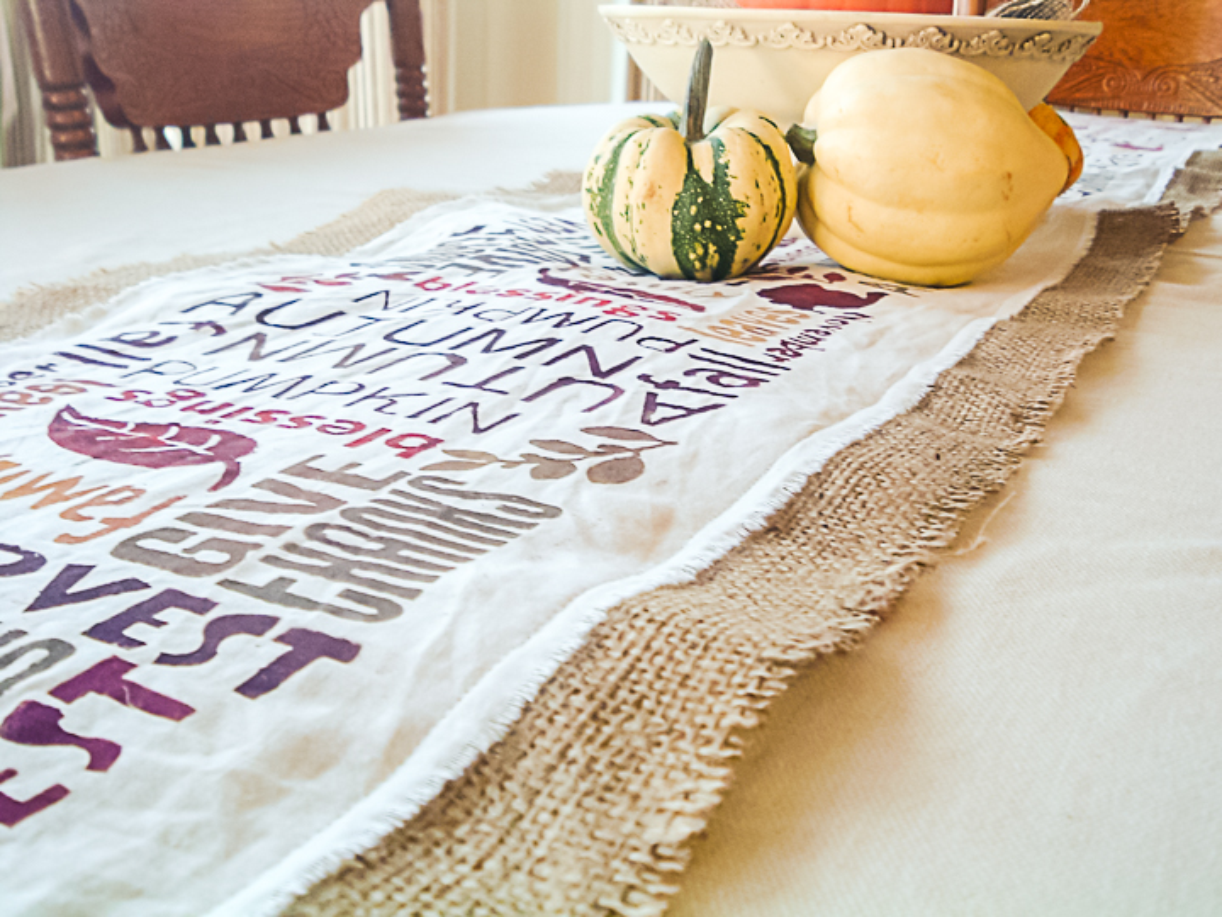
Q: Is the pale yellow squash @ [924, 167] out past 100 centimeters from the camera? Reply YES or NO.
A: NO
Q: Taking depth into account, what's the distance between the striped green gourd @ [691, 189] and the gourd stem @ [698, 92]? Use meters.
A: They're about 0.047 meters apart.
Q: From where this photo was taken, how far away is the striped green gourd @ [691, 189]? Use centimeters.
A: It's 61.6 centimeters away.
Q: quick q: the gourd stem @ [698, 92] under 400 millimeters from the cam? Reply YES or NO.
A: NO
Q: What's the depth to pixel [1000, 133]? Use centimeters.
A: About 60.2 centimeters.
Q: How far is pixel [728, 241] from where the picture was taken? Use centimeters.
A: 61.9 centimeters, roughly.
